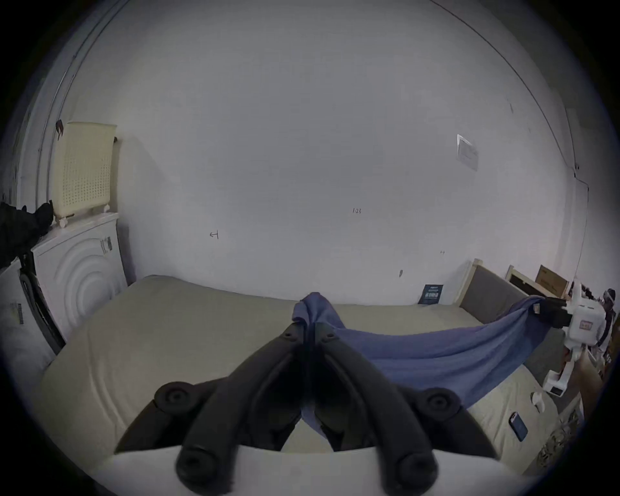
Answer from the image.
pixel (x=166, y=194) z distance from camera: 0.66 m
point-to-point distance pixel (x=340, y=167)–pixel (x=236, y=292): 0.74 m
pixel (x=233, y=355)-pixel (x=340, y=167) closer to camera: pixel (x=233, y=355)
